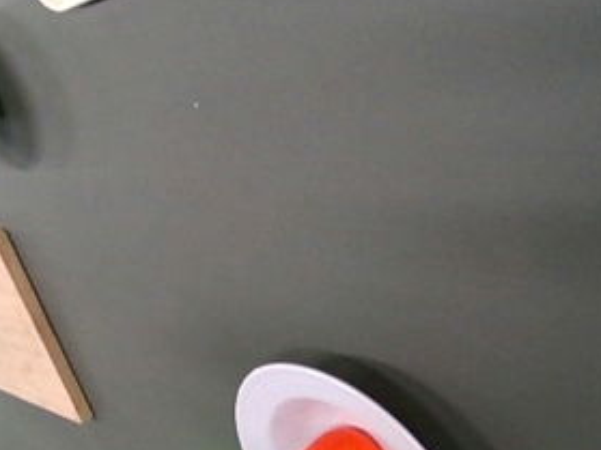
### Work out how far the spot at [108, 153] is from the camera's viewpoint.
It's 647 mm away.

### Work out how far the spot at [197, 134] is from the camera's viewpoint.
It's 553 mm away.

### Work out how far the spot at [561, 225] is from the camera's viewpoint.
It's 382 mm away.

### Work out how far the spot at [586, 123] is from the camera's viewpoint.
It's 350 mm away.

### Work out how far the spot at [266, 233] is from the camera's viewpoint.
It's 549 mm away.

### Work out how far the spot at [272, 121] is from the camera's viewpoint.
It's 493 mm away.

